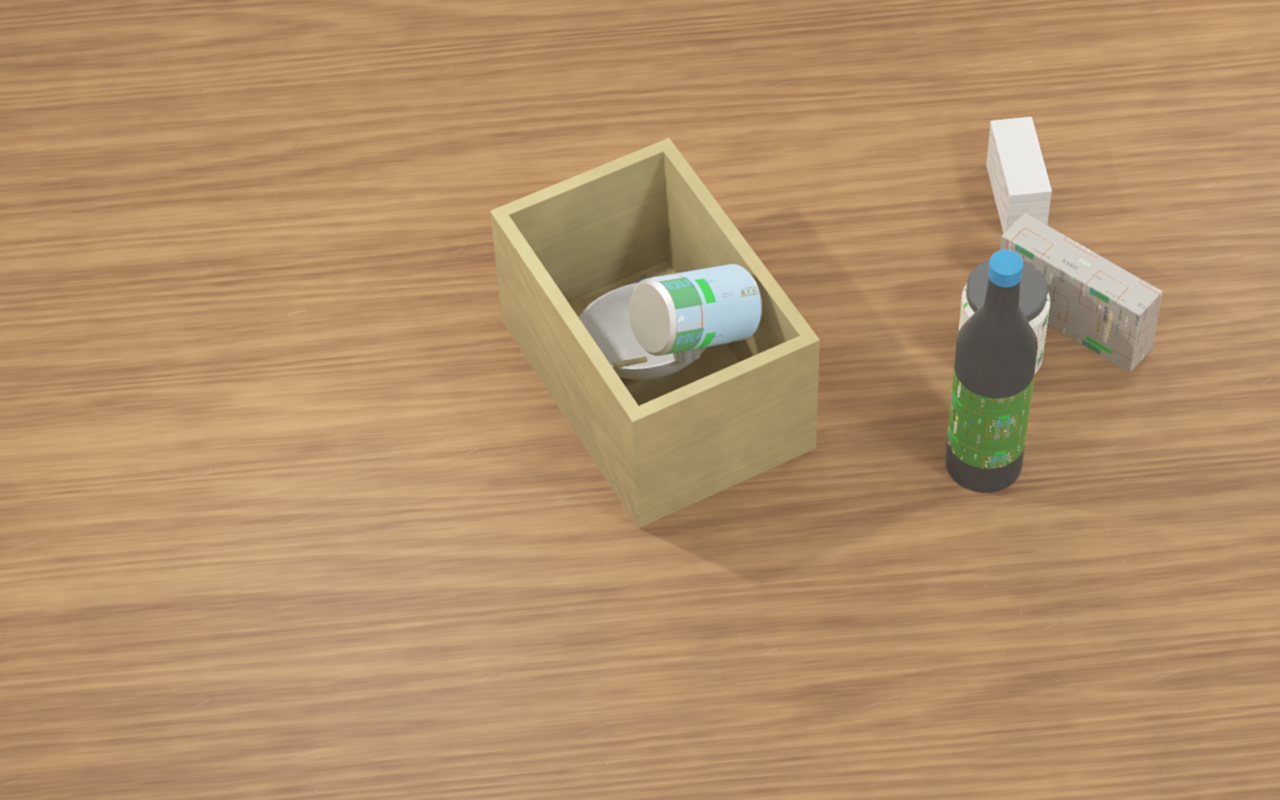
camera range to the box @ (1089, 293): 2.79 m
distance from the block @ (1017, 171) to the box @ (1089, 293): 0.19 m
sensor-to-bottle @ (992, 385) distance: 2.61 m
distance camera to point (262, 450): 2.80 m
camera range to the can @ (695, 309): 2.63 m
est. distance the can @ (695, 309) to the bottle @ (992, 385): 0.29 m
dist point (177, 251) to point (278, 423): 0.26 m
